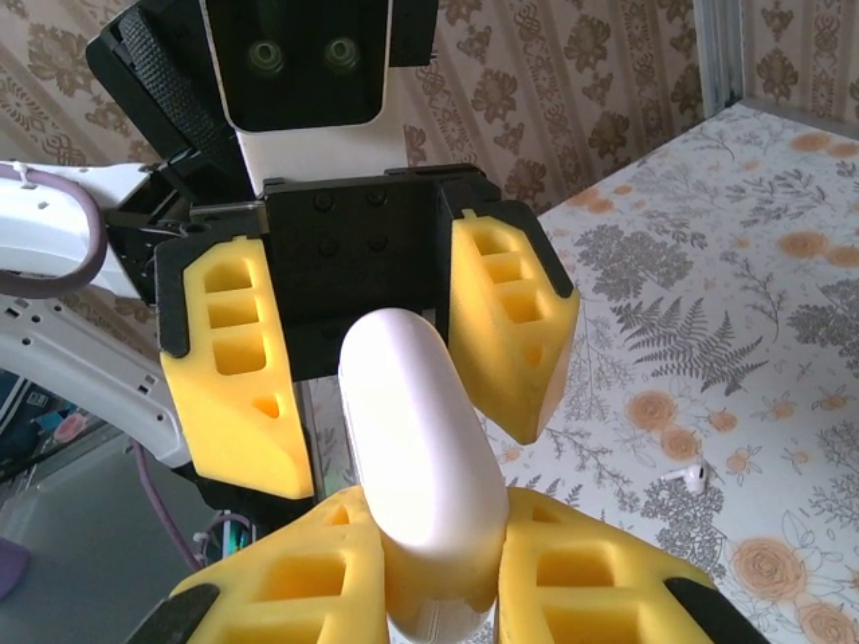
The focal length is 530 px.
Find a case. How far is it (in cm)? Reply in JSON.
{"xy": [416, 430], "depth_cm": 8.4}
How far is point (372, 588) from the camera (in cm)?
6.4
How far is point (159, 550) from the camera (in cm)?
60.0
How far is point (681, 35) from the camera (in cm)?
72.8
